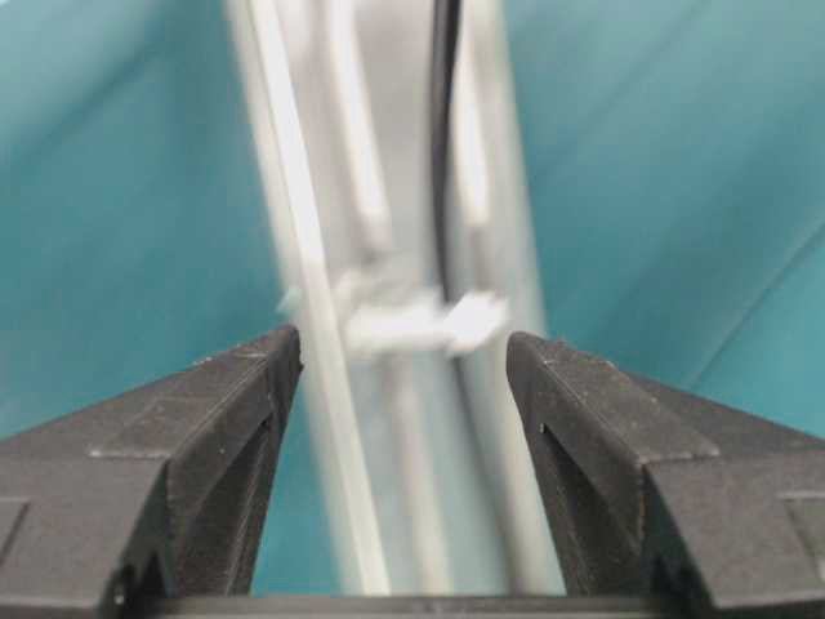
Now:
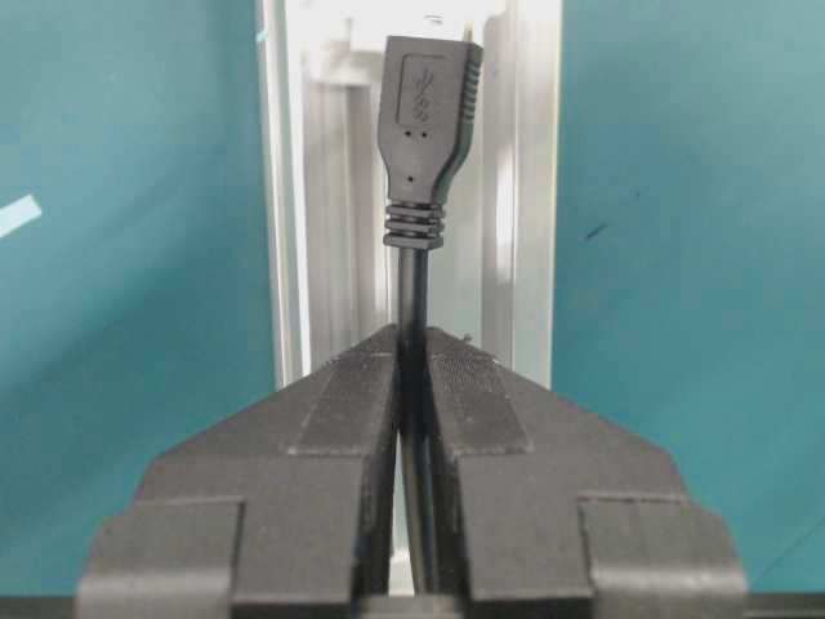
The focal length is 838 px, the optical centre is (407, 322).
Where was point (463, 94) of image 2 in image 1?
out of view
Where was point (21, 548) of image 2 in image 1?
[41, 329]
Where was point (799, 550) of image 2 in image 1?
[766, 297]
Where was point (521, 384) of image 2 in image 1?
on the gripper
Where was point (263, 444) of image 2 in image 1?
on the gripper
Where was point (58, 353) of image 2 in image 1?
[45, 137]
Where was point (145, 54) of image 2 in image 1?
out of view
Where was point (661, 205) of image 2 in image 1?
out of view
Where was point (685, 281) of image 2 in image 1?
[606, 40]
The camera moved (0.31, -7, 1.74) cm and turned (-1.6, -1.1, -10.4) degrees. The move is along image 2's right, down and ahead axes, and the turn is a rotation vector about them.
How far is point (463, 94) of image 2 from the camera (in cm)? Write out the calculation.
In image 1: out of view, so can't triangulate
Depth by eye: about 14.4 cm
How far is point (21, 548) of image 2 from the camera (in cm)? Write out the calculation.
In image 1: (41, 329)
Lens distortion: small
Corrected for the turn = (41, 329) rotated by (1.6, 1.1, 10.4) degrees = (66, 241)
Parallax in y = 241 - 548 = -307 px
Pixels from centre = 241 - 322 = -81 px
Depth = (focal length * move down - pixels from centre * move ahead) / parallax = (838 * (-7) - (-81) * 1.74) / (-307) = (-5866 - (-140.94)) / (-307) = -5725.06 / (-307) = 18.6 cm
